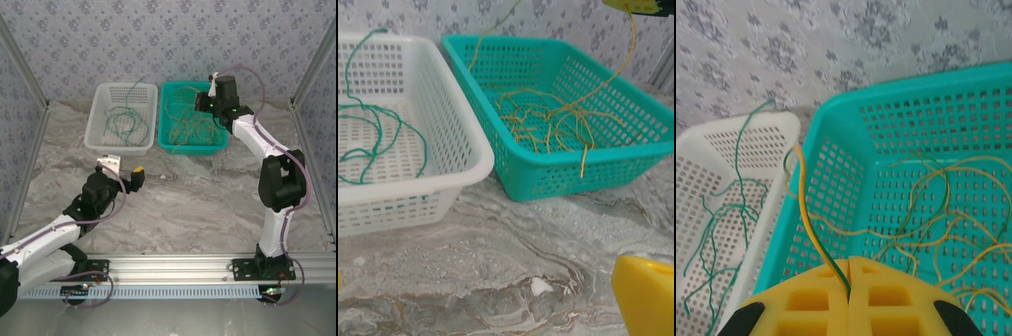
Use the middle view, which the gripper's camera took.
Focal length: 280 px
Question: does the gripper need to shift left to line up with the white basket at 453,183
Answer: yep

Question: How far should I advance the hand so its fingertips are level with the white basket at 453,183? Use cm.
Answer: about 12.4 cm

